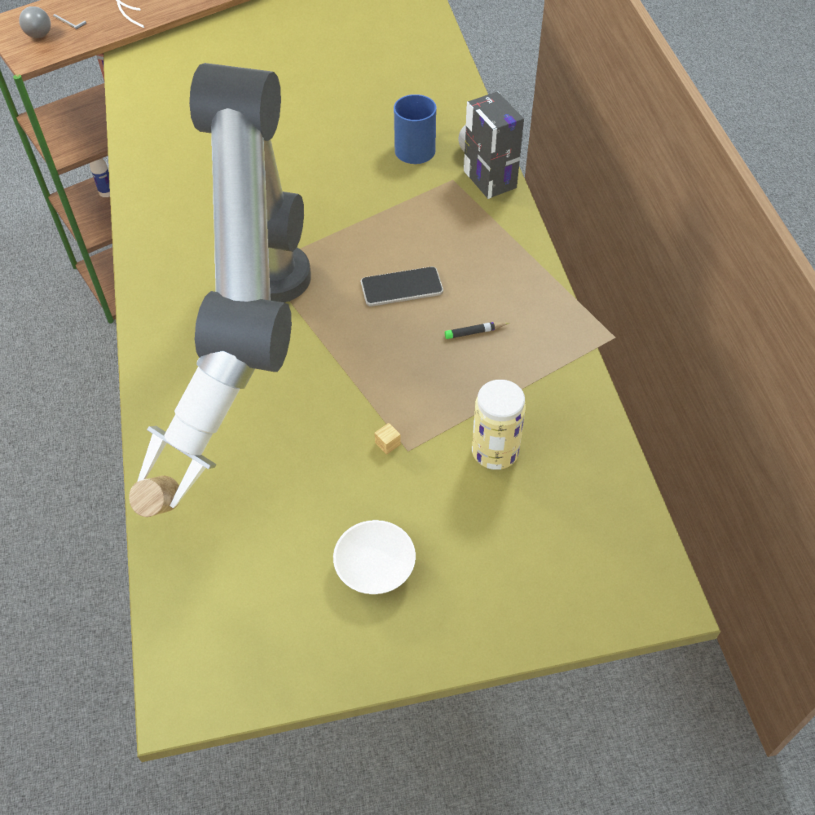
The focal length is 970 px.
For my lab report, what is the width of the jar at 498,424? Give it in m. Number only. 0.07
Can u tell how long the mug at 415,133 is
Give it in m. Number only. 0.13
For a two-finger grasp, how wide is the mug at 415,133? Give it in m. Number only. 0.08
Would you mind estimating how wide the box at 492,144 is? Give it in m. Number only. 0.11
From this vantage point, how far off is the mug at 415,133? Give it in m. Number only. 1.91
